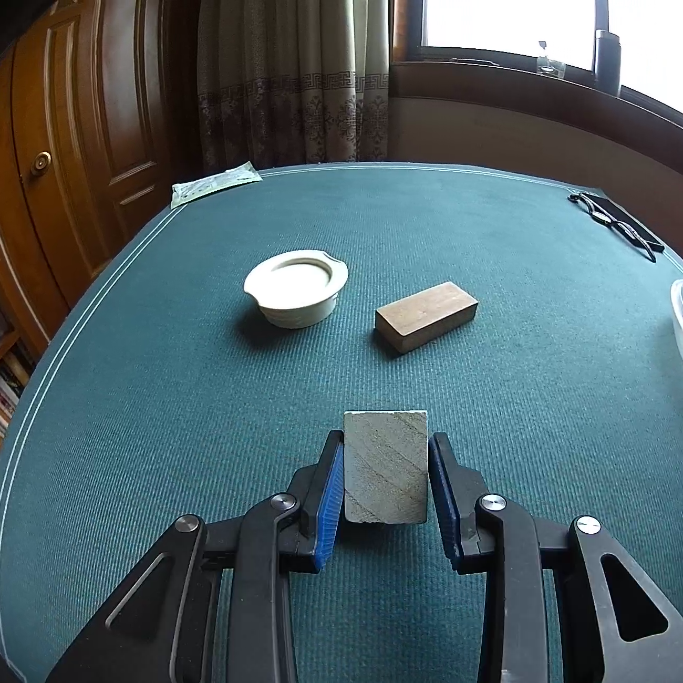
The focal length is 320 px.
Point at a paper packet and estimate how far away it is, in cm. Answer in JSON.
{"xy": [214, 181], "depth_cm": 40.4}
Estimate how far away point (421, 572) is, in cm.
10.4
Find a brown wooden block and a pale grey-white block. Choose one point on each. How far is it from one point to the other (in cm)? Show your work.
Brown wooden block: at (426, 313), depth ~ 18.3 cm
Pale grey-white block: at (385, 467), depth ~ 10.6 cm
Difference in the image plane ~ 6.6 cm
Depth difference = 18.3 - 10.6 = 7.7 cm
Distance = sqrt(difference in the image plane**2 + depth difference**2) = sqrt(6.6**2 + 7.7**2) = 10.1 cm
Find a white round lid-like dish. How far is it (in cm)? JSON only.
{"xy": [295, 286], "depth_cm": 18.8}
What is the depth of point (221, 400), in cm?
15.4
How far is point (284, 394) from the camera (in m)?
0.159
